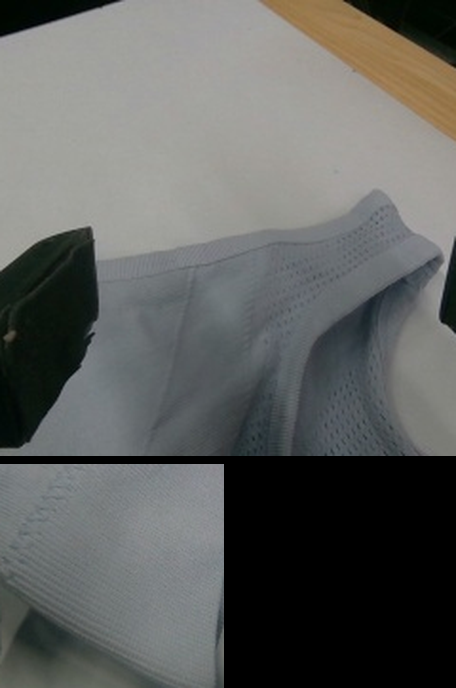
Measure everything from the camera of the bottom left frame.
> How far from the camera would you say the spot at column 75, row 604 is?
approximately 93 mm
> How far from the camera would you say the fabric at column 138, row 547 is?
approximately 108 mm
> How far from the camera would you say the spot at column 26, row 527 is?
approximately 94 mm
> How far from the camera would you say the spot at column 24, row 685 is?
approximately 106 mm
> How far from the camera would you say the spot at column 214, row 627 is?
approximately 105 mm
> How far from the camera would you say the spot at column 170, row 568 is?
approximately 110 mm
